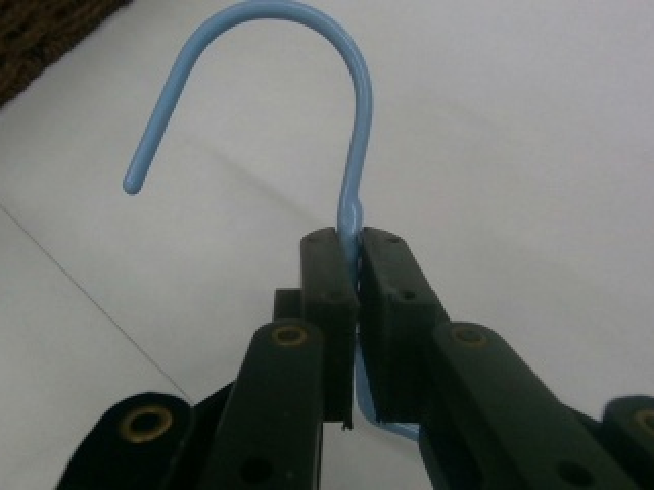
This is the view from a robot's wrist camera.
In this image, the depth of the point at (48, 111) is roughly 8 in.
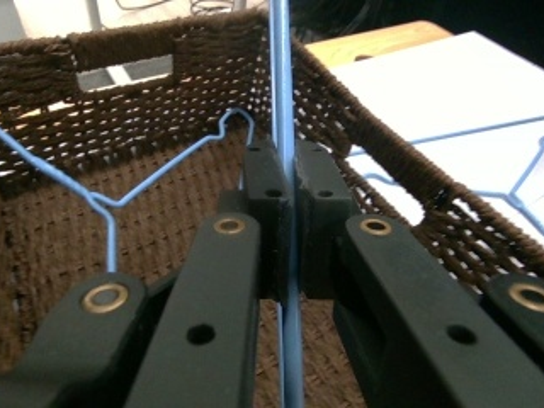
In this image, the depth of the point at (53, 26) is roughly 66 in.
